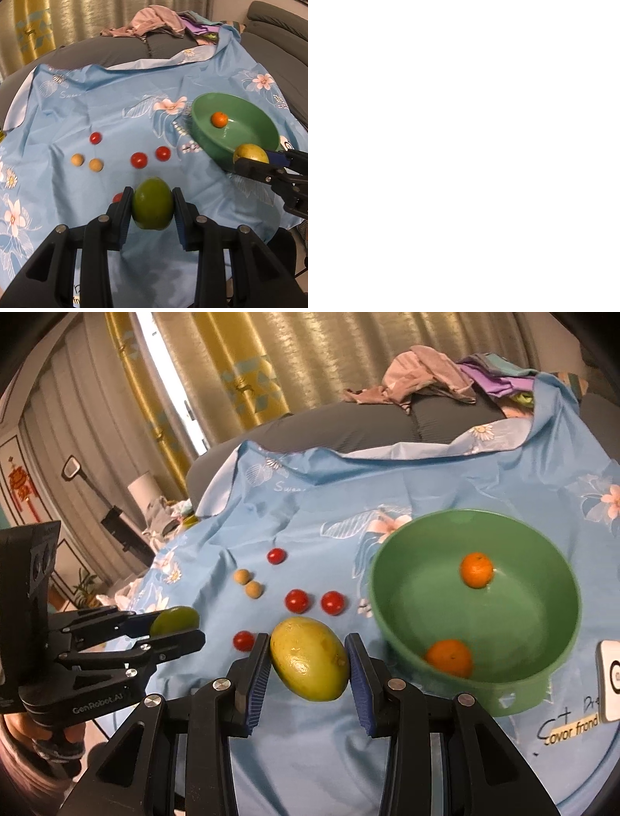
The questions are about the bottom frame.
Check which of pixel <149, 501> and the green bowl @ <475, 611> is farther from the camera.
Pixel <149, 501>
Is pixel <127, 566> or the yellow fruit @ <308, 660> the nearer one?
The yellow fruit @ <308, 660>
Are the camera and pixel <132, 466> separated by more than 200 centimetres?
No
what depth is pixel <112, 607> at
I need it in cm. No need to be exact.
Approx. 15 centimetres
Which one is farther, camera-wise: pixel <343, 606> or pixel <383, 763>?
Pixel <343, 606>
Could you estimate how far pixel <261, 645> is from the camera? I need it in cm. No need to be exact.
Approx. 11 centimetres
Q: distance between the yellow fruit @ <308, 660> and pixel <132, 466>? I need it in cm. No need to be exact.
Approx. 158 centimetres
